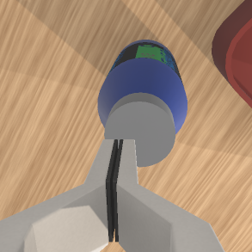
the spot at pixel (x=67, y=176) further from lens than the bottle at (x=143, y=100)
Options: No | Yes
-> Yes
the spot at pixel (x=77, y=160) further from lens than the spot at pixel (x=174, y=100)
Options: Yes | No
-> Yes
the spot at pixel (x=176, y=195) further from lens than the spot at pixel (x=114, y=40)
Options: No | Yes
-> Yes
Find the distance between the spot at pixel (x=218, y=96) and the camera.
Options: 26 cm | 37 cm
-> 26 cm
Depth estimate for the spot at pixel (x=32, y=112), please.
Options: 27 cm | 13 cm
-> 27 cm
